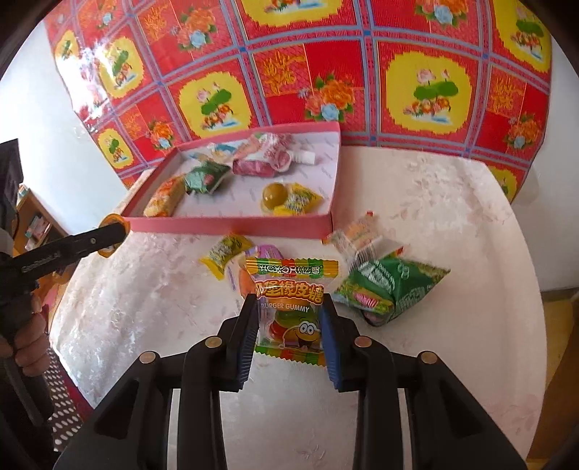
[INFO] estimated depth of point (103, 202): 57.9 cm.
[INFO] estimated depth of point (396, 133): 24.7 cm.
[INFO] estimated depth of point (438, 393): 4.5 cm.
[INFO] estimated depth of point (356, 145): 28.1 cm.
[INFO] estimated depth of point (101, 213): 64.8 cm.
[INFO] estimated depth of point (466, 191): 18.5 cm.
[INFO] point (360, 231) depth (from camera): 16.6 cm.
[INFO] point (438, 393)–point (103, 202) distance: 91.5 cm.
